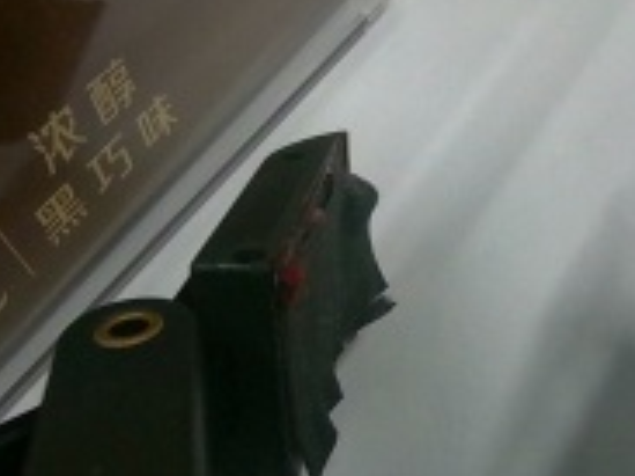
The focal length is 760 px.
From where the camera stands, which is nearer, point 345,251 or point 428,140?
point 345,251

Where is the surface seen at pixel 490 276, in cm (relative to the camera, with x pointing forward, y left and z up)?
(12.1, -2.8, -0.6)

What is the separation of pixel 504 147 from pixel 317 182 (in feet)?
0.199

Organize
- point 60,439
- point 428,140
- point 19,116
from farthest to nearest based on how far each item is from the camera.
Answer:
point 428,140 → point 19,116 → point 60,439

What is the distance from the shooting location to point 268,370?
2.62 inches

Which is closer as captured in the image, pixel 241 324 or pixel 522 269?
pixel 241 324

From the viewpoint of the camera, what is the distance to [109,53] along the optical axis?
9.8 centimetres

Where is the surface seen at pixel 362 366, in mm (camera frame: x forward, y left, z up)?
(116, -7, -19)

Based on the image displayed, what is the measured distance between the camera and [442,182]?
0.130 meters

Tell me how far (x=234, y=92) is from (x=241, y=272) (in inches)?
2.59

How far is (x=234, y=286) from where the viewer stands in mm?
67

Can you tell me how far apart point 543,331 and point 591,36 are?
65 millimetres

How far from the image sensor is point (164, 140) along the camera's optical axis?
0.383 feet

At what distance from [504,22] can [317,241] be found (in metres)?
0.090

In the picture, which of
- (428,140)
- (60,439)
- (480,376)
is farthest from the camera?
(428,140)

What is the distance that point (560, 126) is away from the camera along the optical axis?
0.134 metres

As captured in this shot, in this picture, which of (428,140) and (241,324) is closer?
(241,324)

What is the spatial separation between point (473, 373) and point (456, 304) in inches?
0.45

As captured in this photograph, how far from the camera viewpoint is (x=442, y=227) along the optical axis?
126 mm

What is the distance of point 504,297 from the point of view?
0.390 ft

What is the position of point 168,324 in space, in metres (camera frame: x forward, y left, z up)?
(0.066, 0.012, -0.007)

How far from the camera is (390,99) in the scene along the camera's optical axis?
140mm

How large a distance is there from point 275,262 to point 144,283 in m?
0.062
